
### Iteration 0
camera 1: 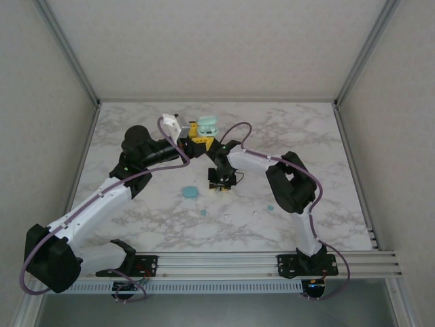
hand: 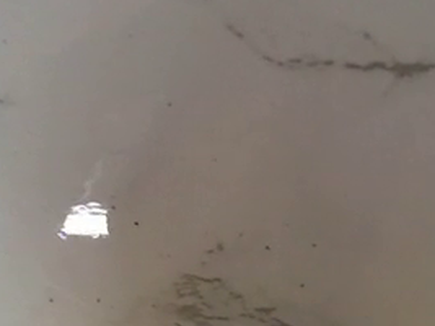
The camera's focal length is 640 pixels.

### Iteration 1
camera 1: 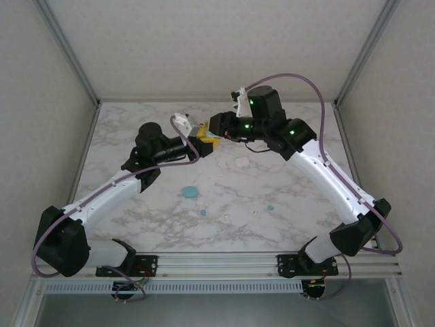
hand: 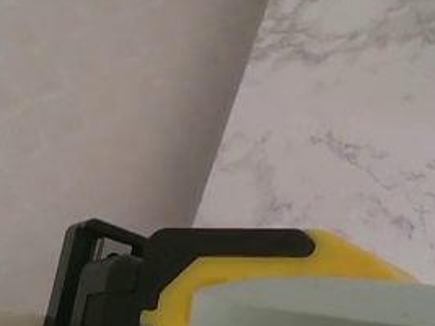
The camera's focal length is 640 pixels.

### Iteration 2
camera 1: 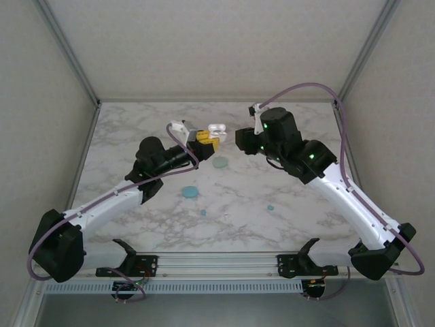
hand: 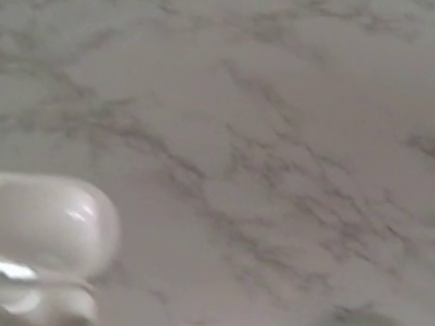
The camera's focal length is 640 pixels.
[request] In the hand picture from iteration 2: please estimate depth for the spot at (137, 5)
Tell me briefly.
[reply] Approximately 69.9 cm.
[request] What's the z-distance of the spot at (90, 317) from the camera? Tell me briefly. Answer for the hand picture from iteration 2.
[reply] Maybe 13.2 cm.
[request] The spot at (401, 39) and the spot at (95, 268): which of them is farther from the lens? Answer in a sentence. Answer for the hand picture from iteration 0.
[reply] The spot at (95, 268), it's more distant.
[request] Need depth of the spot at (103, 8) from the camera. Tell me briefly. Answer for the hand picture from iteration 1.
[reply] Estimated at 69.4 cm.
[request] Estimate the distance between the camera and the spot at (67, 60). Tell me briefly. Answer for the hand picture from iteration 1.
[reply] Maybe 67.8 cm.
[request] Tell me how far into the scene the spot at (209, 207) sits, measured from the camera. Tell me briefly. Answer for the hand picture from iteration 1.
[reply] Estimated at 71.2 cm.
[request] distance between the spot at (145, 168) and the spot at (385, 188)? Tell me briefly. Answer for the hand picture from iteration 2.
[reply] About 21.0 cm, straight-line.
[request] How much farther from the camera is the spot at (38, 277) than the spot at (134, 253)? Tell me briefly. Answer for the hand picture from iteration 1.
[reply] Looks like 52.4 cm.
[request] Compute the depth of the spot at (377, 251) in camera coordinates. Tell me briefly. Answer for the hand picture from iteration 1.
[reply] 51.6 cm, roughly.
